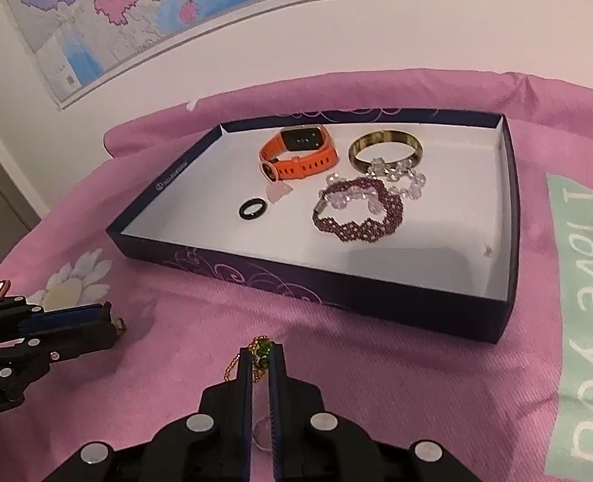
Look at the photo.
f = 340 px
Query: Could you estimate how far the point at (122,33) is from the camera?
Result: 419 millimetres
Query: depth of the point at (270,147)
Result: 310 millimetres
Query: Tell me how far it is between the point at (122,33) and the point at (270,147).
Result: 373 millimetres
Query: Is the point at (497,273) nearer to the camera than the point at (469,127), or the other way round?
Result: the point at (497,273)
